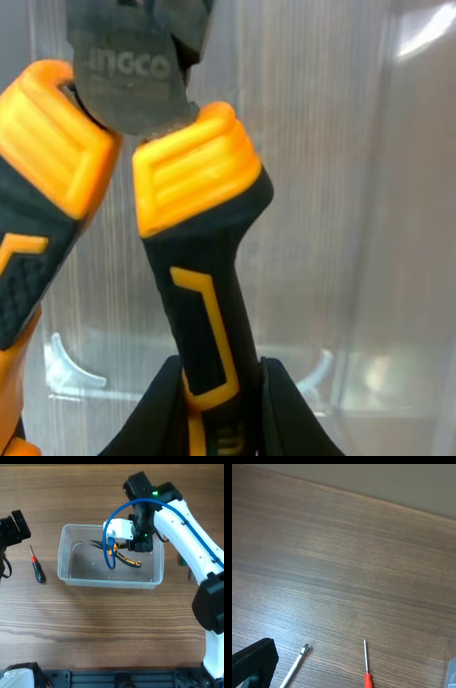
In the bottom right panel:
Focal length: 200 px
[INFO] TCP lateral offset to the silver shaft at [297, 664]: left 12 centimetres
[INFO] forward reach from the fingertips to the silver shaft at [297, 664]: 15 centimetres
